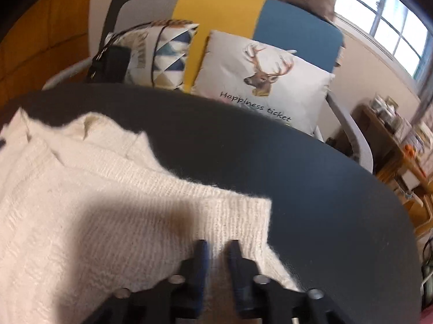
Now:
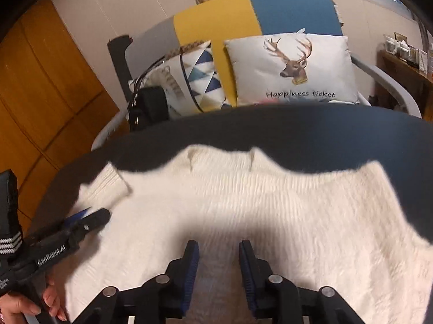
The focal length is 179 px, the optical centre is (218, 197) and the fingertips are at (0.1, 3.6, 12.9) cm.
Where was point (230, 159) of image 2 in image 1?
[120, 138]
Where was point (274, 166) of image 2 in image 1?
[149, 156]
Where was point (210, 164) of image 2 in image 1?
[101, 137]
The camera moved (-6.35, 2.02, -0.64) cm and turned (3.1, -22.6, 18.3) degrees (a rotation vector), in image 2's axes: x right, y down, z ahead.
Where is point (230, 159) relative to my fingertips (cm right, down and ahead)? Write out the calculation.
Same point in image 1: (120, 138)
Lens distortion: too large to triangulate
Depth ~ 20.3 cm
Right of the camera = (x - centre x) * depth / focal length = (230 - 218) * 20.3 / 179 = 1.4 cm
Down from the camera = (y - centre y) * depth / focal length = (159 - 197) * 20.3 / 179 = -4.3 cm
From the fingertips = (right, down, depth) - fingertips = (1.4, -4.3, 20.3) - (0.1, 3.6, 12.9) = (1.3, -7.9, 7.4) cm
If I closed now, would that point be between the fingertips? no
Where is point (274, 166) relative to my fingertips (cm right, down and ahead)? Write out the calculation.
Same point in image 1: (149, 156)
Lens distortion: too large to triangulate
Depth ~ 17.4 cm
Right of the camera ~ 5.6 cm
Down from the camera ~ -3.1 cm
From the fingertips = (right, down, depth) - fingertips = (5.6, -3.1, 17.4) - (0.1, 3.6, 12.9) = (5.5, -6.7, 4.5) cm
If I closed now, would that point be between the fingertips? no
